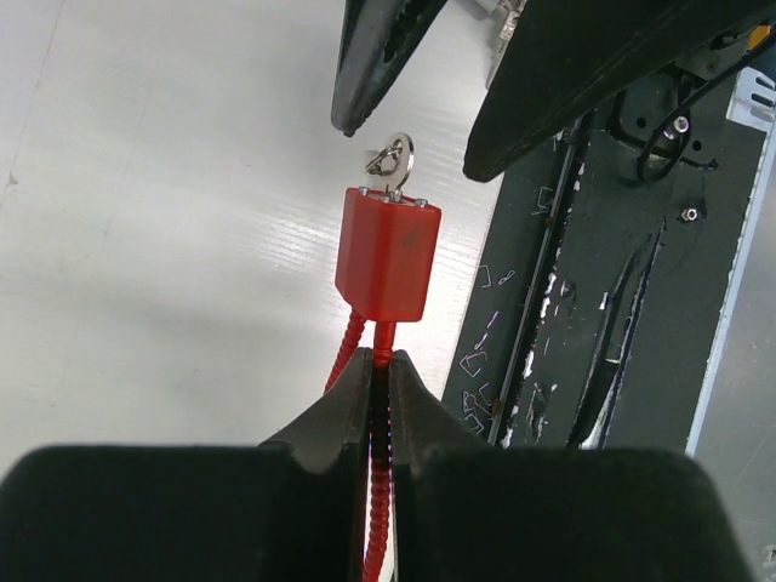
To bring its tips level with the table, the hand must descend 108 mm.
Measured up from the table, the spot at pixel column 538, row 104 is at 148 mm.
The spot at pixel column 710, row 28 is 175 mm above the table.
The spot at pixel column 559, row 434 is 0 mm above the table.
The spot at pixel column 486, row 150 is 131 mm above the table.
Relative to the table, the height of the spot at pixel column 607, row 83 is 162 mm.
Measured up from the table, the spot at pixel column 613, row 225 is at 0 mm.
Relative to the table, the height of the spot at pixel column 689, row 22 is 175 mm.
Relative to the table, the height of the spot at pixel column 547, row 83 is 150 mm.
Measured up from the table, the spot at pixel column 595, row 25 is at 162 mm.
